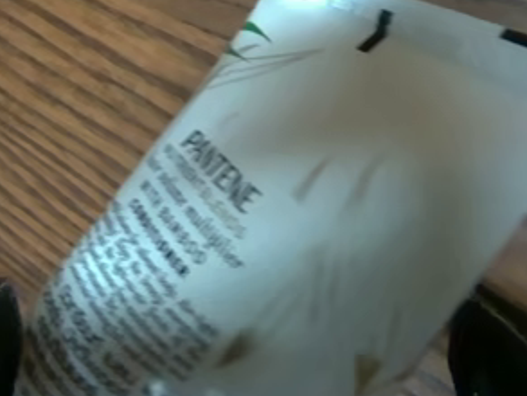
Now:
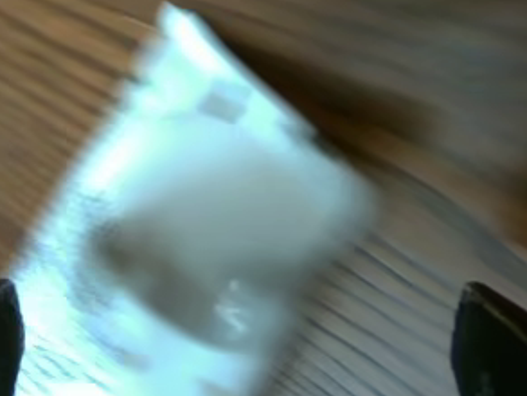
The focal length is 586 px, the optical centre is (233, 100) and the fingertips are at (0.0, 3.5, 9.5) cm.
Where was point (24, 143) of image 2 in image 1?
[68, 174]
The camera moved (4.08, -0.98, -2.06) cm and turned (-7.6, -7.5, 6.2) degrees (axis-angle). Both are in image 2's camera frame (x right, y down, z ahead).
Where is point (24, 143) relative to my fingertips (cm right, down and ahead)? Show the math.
Same point in image 1: (68, 174)
Lens distortion: small
Corrected for the turn = (68, 174) rotated by (7.6, 7.5, -6.2) degrees = (154, 108)
Shift in x = 154 - 24 = 130 px
Pixels from centre = 154 - 233 = -79 px
Depth = (focal length * move right - pixels from centre * move ahead) / shift = (586 * 4.08 - (-79) * (-2.06)) / 130 = (2390.88 - 162.74) / 130 = 2228.14 / 130 = 17.1 cm
Right of the camera = (x - centre x) * depth / focal length = (24 - 233) * 17.1 / 586 = -6.1 cm
Down from the camera = (y - centre y) * depth / focal length = (143 - 100) * 17.1 / 586 = 1.3 cm
From the fingertips = (right, down, depth) - fingertips = (-6.1, 1.3, 17.1) - (0.0, 3.5, 9.5) = (-6.1, -2.2, 7.6) cm
Between the fingers? no
